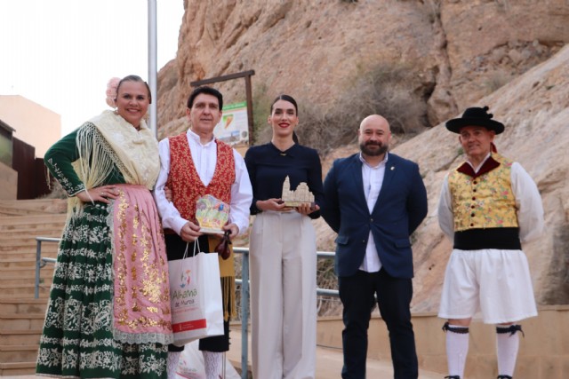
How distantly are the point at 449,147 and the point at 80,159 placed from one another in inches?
299

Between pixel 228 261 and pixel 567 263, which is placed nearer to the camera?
pixel 228 261

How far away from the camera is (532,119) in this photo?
10648 millimetres

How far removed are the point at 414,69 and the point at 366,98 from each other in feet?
4.87

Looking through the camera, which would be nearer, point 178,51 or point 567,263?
point 567,263

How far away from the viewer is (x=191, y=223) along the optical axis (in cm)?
544

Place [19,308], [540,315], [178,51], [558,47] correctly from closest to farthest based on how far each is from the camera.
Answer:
[540,315] → [19,308] → [558,47] → [178,51]

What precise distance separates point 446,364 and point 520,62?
10871mm

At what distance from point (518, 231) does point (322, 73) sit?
14.2 metres

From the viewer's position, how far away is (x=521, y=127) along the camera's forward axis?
1062 centimetres

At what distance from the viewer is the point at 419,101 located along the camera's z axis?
58.2 ft

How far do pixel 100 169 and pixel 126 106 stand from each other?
47cm

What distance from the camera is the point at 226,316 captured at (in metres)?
5.60

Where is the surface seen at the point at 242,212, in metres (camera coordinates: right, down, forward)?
(-0.29, 0.16, 5.81)

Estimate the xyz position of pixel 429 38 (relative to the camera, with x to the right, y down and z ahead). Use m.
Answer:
(3.31, -3.44, 19.00)

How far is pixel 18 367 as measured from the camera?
7988 mm

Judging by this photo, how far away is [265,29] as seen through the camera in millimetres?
23500

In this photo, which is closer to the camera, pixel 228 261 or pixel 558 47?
pixel 228 261

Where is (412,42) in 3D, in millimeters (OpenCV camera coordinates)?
(2920, -3378, 19125)

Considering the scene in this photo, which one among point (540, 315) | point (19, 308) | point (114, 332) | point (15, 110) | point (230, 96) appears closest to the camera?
point (114, 332)

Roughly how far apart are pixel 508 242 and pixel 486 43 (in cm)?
1257

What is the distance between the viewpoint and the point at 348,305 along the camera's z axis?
5.99 m

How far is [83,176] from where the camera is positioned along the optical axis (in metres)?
5.52
